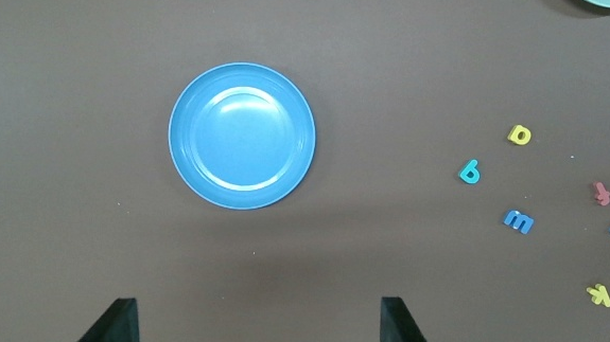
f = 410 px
To be in line with the blue plate at <242, 133>, the fingertips should slide 2.0 in left.
Measured along the approach axis, the fingertips are short of the blue plate at <242, 133> by 16.1 in.
